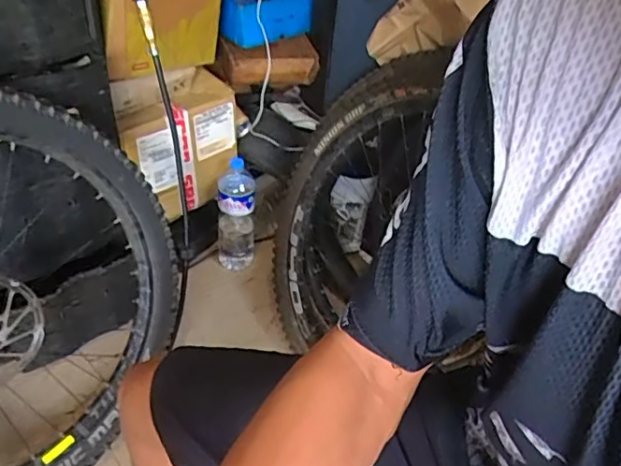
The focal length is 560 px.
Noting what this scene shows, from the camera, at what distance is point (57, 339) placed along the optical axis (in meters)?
1.147

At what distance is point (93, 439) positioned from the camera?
0.992 m

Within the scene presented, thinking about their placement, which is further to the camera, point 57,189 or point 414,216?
point 57,189

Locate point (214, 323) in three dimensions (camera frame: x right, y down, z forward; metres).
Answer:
(-0.222, 0.209, 1.304)

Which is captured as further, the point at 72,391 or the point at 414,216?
the point at 72,391

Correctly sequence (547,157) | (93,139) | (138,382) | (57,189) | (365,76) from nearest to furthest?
(547,157), (138,382), (93,139), (57,189), (365,76)

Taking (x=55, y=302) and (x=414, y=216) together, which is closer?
(x=414, y=216)

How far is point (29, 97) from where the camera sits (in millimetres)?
817

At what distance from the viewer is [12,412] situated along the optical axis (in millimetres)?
1054

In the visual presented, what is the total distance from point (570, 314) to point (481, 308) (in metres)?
0.070

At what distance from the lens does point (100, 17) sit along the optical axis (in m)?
0.963

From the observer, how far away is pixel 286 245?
1242 millimetres

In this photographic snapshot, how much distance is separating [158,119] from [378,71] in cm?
47.3

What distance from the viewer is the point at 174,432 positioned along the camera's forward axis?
54.8 centimetres

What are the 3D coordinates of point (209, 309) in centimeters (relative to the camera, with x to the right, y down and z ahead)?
(-23.7, 17.8, 131.7)

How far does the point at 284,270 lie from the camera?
124.3cm

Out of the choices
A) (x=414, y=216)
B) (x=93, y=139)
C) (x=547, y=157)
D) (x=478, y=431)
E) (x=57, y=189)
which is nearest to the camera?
(x=547, y=157)

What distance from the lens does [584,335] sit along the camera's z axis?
0.894 feet

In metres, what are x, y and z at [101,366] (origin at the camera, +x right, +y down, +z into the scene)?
(-0.433, 0.276, 1.166)

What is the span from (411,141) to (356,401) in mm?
792

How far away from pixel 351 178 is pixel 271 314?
1.217 ft

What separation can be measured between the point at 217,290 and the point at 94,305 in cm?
30.7

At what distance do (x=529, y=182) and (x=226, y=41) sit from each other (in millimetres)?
1100
